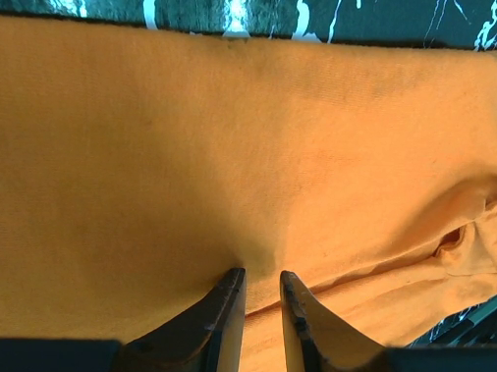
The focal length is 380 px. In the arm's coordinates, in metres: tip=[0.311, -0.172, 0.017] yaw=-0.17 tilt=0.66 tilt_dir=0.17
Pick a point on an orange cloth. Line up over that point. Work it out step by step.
Orange cloth: pixel (129, 164)
Spot straight below the gripper: (256, 275)
Gap right in the picture ~ -0.039 m
Gap up in the picture ~ 0.061 m
Picture right, in the arm's axes = (cos(yaw), sin(yaw)) = (cos(-0.17), sin(-0.17)) = (0.986, -0.169)
Picture up, in the arm's axes = (-sin(yaw), cos(yaw)) = (0.169, 0.986)
Move = gap right * picture right + gap up * picture up = -0.039 * (0.986, -0.169) + 0.061 * (0.169, 0.986) = (-0.028, 0.067) m
Goal = tip + move = (0.311, -0.172) + (-0.028, 0.067) = (0.283, -0.105) m
Length of the move = sqrt((-0.028)**2 + 0.067**2) = 0.073 m
Lined up before moving (within 0.02 m)? 0.073 >= 0.02, so no
